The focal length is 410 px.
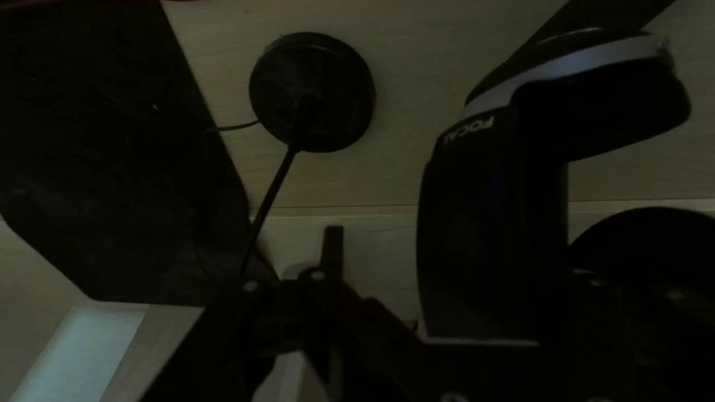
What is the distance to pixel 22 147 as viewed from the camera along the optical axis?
0.51 meters

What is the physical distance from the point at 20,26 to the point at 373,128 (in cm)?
34.7

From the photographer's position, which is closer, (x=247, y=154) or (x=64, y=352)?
(x=247, y=154)

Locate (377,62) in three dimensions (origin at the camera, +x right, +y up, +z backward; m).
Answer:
(0.017, 0.126, -0.366)

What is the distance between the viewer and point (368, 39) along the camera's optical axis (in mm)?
353

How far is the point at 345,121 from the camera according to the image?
0.40 m

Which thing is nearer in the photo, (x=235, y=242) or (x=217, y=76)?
(x=217, y=76)

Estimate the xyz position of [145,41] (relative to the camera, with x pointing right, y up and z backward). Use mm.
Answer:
(-198, 151, -381)

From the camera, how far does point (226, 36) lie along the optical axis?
1.204ft

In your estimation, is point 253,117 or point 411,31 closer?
point 411,31

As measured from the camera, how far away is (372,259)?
56.4cm

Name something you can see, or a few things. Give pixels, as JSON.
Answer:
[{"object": "headphones", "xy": [471, 240]}]

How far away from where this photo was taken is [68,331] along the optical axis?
81.5 cm

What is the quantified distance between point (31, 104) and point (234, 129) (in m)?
0.23

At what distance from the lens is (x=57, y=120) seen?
468mm

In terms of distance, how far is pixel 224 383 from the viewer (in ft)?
0.27

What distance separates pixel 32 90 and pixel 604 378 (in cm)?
56.0

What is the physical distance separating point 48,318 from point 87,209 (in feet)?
1.55
